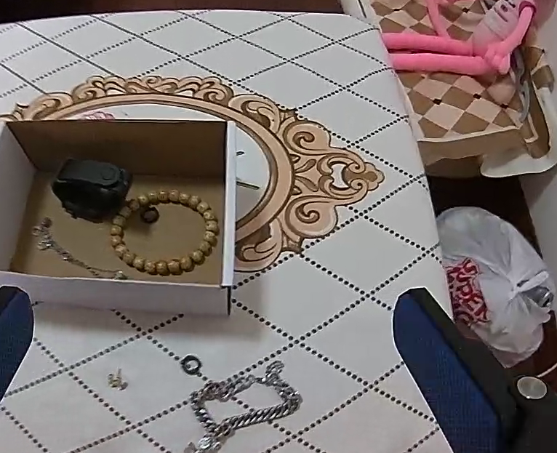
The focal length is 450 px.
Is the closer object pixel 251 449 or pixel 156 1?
pixel 251 449

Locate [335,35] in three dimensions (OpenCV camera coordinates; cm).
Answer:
(6.6, -20.2, 45.1)

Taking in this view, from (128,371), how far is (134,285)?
0.080 m

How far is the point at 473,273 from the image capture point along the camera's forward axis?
647 mm

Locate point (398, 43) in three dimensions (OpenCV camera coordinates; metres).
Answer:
(0.229, -0.327, 0.757)

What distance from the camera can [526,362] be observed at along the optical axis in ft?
2.370

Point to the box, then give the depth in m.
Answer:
[99, 286], 0.251 m

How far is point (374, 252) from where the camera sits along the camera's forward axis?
13.58 inches

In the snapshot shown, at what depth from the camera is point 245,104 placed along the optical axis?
1.302ft

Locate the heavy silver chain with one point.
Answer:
[245, 402]

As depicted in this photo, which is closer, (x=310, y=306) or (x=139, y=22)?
(x=310, y=306)

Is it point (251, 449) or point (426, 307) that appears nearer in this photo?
point (426, 307)

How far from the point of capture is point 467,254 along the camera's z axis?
2.241 feet

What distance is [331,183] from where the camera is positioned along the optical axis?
369mm

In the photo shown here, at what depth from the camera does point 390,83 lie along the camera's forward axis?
1.396ft

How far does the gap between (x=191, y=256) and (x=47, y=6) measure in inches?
46.47

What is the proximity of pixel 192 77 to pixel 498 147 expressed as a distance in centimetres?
54.3

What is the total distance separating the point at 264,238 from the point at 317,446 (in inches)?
6.28

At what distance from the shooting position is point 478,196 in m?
0.841
